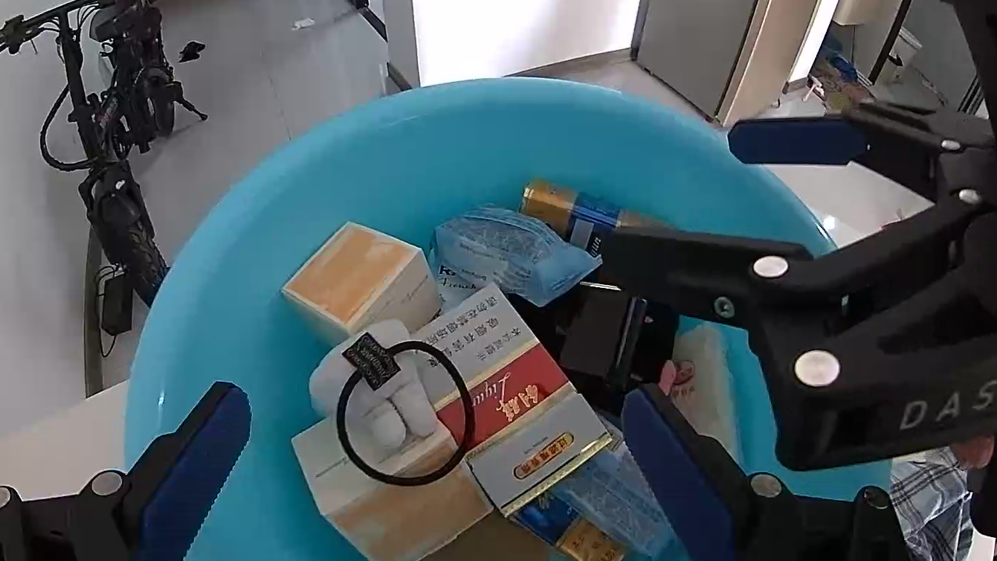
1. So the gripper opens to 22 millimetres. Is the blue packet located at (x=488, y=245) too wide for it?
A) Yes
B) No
A
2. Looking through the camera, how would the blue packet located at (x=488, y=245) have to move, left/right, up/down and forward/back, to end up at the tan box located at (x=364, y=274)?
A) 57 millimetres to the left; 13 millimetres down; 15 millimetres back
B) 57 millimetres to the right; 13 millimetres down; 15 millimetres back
A
